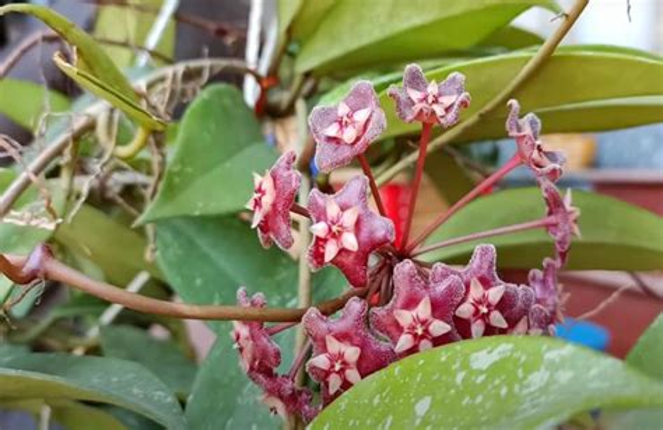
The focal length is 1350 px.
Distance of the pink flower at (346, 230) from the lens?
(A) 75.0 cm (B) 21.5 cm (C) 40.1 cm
B
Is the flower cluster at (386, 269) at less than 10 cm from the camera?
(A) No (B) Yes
A
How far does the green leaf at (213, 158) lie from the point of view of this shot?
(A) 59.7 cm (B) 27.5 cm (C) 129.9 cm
B
